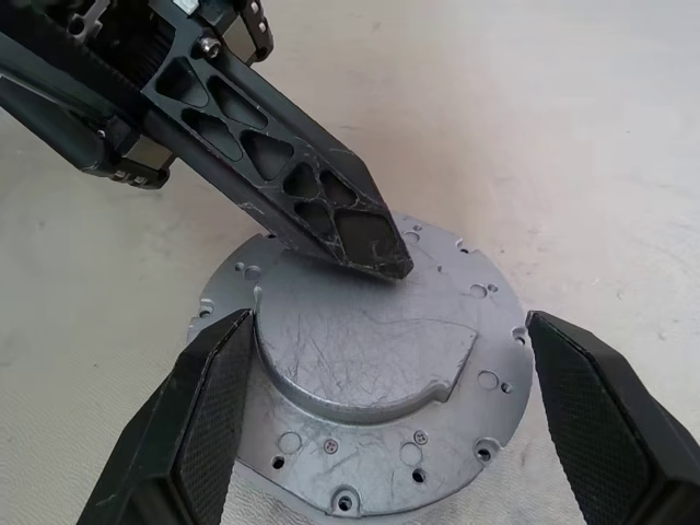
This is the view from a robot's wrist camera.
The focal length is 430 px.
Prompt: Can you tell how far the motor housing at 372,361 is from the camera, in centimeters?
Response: 9.9cm.

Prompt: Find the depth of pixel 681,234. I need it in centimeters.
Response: 17.3cm.

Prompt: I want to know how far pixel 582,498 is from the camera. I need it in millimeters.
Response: 76mm.

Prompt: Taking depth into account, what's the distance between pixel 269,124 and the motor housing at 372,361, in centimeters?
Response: 5.7cm.

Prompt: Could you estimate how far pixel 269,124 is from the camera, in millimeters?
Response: 89mm.

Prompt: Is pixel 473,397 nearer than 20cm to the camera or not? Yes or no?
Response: Yes.

